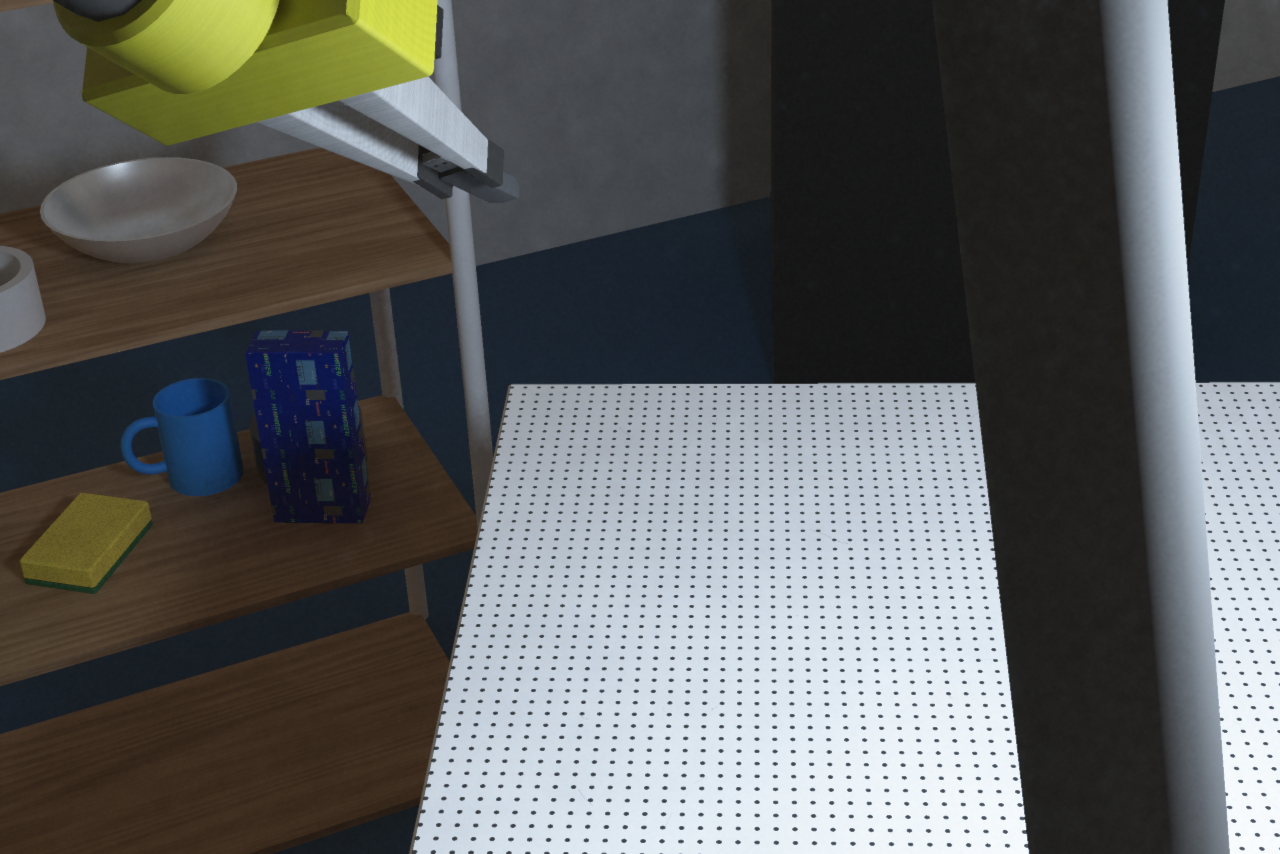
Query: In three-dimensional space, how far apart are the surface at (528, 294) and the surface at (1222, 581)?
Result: 175.4 centimetres
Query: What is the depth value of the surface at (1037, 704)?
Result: 50.7 centimetres
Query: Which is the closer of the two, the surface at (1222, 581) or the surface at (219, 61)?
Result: The surface at (219, 61)
